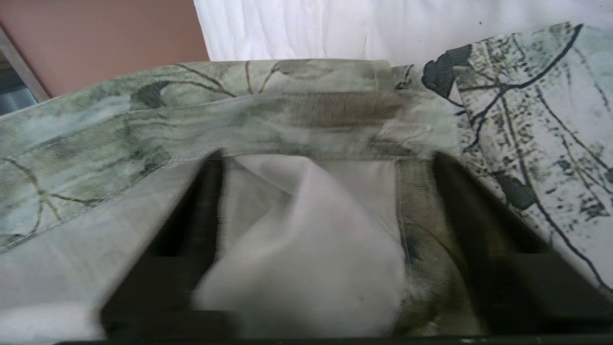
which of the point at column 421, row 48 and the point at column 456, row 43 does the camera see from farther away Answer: point at column 421, row 48
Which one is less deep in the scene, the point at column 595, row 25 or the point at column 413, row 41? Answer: point at column 595, row 25
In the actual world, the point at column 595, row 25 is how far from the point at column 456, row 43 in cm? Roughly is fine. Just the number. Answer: 5
